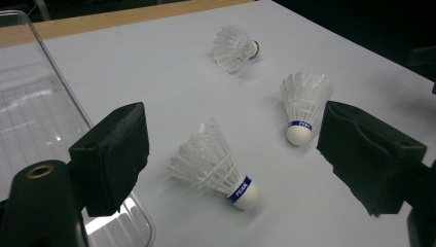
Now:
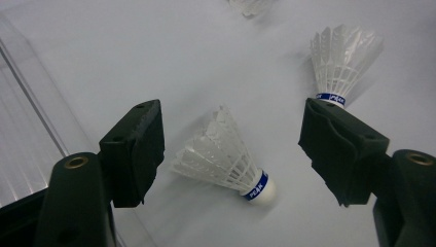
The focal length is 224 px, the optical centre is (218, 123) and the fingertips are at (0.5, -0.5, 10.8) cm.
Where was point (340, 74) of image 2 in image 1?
[304, 106]
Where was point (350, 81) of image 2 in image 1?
[312, 112]
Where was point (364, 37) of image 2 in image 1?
[317, 79]
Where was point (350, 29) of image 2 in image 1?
[306, 74]
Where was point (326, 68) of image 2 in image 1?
[293, 102]
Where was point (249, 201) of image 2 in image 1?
[234, 202]
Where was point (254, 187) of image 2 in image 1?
[238, 187]
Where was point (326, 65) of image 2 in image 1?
[293, 100]
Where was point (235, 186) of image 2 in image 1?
[223, 187]
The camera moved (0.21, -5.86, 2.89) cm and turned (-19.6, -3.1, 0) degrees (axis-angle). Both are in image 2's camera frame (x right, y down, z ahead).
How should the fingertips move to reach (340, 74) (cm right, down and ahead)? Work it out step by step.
Same point in image 1: (304, 106)
Lens distortion: small
With the camera's turn undone = (304, 106) rotated by (19.6, 3.1, 0) degrees = (327, 22)
Shift in y = 22 - 74 = -52 px
Pixels from centre = 22 - 123 = -101 px
Depth = (focal length × move down - pixels from centre × move ahead) / shift = (224 × (-5.86) - (-101) × 2.89) / (-52) = (-1312.64 - (-291.89)) / (-52) = -1020.75 / (-52) = 19.6 cm
Right of the camera = (x - centre x) × depth / focal length = (340 - 218) × 19.6 / 224 = 10.7 cm
Down from the camera = (y - centre y) × depth / focal length = (74 - 123) × 19.6 / 224 = -4.3 cm
From the fingertips = (right, down, depth) - fingertips = (10.7, -4.3, 19.6) - (0.5, -0.5, 10.8) = (10.2, -3.8, 8.8) cm
Is that point where the fingertips would close? no
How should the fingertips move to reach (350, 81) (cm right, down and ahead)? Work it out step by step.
Same point in image 1: (312, 112)
Lens distortion: small
With the camera's turn undone = (312, 112) rotated by (19.6, 3.1, 0) degrees = (335, 29)
Shift in y = 29 - 81 = -52 px
Pixels from centre = 29 - 123 = -94 px
Depth = (focal length × move down - pixels from centre × move ahead) / shift = (224 × (-5.86) - (-94) × 2.89) / (-52) = (-1312.64 - (-271.66)) / (-52) = -1040.98 / (-52) = 20.0 cm
Right of the camera = (x - centre x) × depth / focal length = (350 - 218) × 20.0 / 224 = 11.8 cm
Down from the camera = (y - centre y) × depth / focal length = (81 - 123) × 20.0 / 224 = -3.8 cm
From the fingertips = (right, down, depth) - fingertips = (11.8, -3.8, 20.0) - (0.5, -0.5, 10.8) = (11.3, -3.3, 9.2) cm
Is that point where the fingertips would close? no
